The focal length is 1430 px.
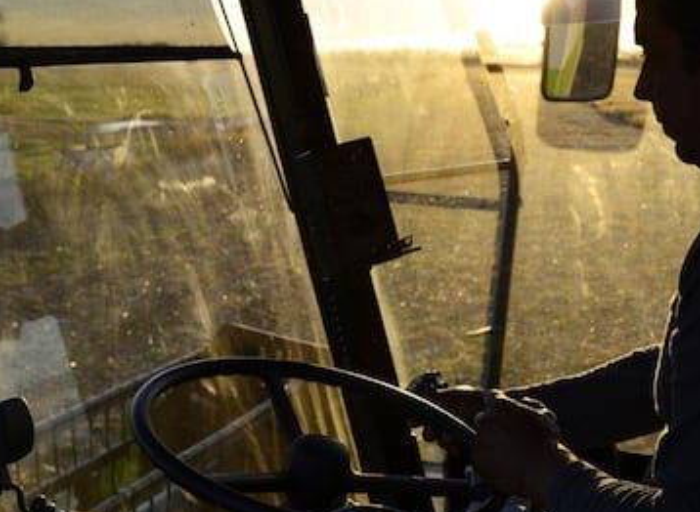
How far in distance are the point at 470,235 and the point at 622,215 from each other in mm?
4042

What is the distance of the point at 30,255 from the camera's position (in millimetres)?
2299

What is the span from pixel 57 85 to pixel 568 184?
445cm

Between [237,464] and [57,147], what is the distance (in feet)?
2.42

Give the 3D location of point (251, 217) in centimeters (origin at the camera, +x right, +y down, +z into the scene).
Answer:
(-20, -8, 294)

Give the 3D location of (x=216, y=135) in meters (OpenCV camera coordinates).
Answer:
(-0.27, -0.24, 2.88)

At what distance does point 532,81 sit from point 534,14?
0.20 m

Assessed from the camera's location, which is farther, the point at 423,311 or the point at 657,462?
the point at 423,311

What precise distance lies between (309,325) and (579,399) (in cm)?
73

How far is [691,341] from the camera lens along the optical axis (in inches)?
63.3

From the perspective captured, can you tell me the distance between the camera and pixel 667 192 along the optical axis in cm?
778

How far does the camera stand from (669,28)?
1.88 meters

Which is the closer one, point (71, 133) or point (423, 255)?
point (71, 133)

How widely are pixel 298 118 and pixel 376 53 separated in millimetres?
406

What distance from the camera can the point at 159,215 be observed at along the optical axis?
8.64 ft

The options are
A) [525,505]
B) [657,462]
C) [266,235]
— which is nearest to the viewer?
[657,462]

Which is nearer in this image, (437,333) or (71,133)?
(71,133)

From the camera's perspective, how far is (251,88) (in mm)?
2995

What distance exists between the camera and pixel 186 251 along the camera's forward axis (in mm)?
2713

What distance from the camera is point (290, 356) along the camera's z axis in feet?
9.97

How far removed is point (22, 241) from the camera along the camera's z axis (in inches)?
90.0

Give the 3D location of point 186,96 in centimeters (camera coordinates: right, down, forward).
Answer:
(-32, -31, 280)

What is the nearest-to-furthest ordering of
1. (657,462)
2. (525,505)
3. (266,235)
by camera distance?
(657,462), (525,505), (266,235)
